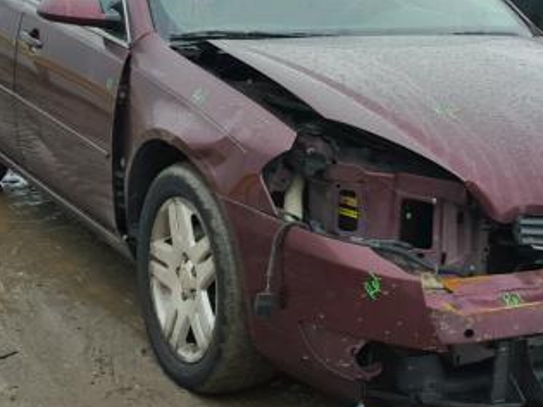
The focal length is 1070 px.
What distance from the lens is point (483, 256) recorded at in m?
2.93

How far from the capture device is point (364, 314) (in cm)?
286

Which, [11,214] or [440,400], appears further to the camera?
[11,214]

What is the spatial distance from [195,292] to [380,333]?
2.66ft

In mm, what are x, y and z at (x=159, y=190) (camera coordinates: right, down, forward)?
(-367, -44, 3568)

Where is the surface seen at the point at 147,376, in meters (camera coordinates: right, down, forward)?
(-0.42, 0.58, 3.71)

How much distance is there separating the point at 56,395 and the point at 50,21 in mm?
1473

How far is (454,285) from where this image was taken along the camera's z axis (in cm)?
281

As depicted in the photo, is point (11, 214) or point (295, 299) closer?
point (295, 299)

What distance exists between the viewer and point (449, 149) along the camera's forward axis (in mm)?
2911

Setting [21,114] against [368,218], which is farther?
[21,114]

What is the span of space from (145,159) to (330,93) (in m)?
0.84

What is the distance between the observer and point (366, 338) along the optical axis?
2.89 m

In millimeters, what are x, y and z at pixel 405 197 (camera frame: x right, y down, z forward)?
(370, -16, 2940)

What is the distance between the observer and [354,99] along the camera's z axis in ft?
10.3

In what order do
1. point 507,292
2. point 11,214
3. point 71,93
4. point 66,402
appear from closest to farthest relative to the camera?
point 507,292 → point 66,402 → point 71,93 → point 11,214

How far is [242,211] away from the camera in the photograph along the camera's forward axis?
3.16 m

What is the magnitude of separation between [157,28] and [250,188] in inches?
39.2

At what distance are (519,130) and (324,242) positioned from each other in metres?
0.66

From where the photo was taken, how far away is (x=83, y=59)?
417 cm

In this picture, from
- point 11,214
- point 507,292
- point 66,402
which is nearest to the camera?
point 507,292

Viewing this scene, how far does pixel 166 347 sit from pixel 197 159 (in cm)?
69

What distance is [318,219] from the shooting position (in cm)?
307
